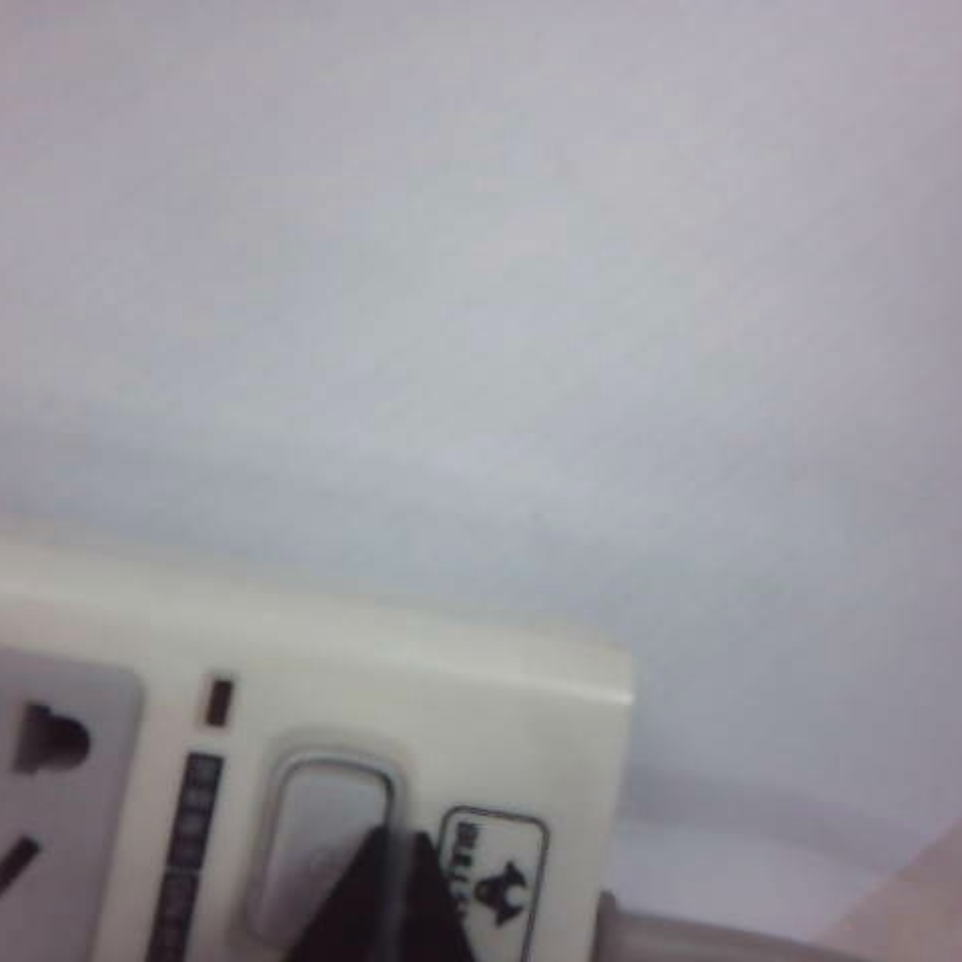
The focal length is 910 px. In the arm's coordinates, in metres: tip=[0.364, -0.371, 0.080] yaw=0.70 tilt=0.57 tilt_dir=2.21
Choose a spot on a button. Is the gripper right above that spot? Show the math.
Button: at (335, 800)
Going straight down, the gripper lands at: (403, 822)
Offset right in the picture ≈ -0.008 m
Offset up in the picture ≈ 0.003 m
Picture right, in the arm's axes = (cos(yaw), sin(yaw)) = (cos(0.70), sin(0.70)) = (0.765, 0.644)
Picture up, in the arm's axes = (-sin(yaw), cos(yaw)) = (-0.644, 0.765)
Move = offset right × picture right + offset up × picture up = -0.008 × (0.765, 0.644) + 0.003 × (-0.644, 0.765) = (-0.008, -0.003) m
Target = tip + move = (0.364, -0.371) + (-0.008, -0.003) = (0.356, -0.374) m
Distance to move = √((-0.008)² + (-0.003)²) = 0.009 m
Lined up (within 0.02 m)? 0.009 < 0.02, so yes
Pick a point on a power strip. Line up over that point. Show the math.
Power strip: at (107, 756)
Going straight down, the gripper lands at: (403, 822)
Offset right in the picture ≈ -0.033 m
Offset up in the picture ≈ 0.008 m
Picture right, in the arm's axes = (cos(yaw), sin(yaw)) = (cos(0.70), sin(0.70)) = (0.765, 0.644)
Picture up, in the arm's axes = (-sin(yaw), cos(yaw)) = (-0.644, 0.765)
Move = offset right × picture right + offset up × picture up = -0.033 × (0.765, 0.644) + 0.008 × (-0.644, 0.765) = (-0.030, -0.015) m
Target = tip + move = (0.364, -0.371) + (-0.030, -0.015) = (0.334, -0.386) m
Distance to move = √((-0.030)² + (-0.015)²) = 0.034 m
Lined up to begin with (within 0.02 m)? 0.034 ≥ 0.02, so no
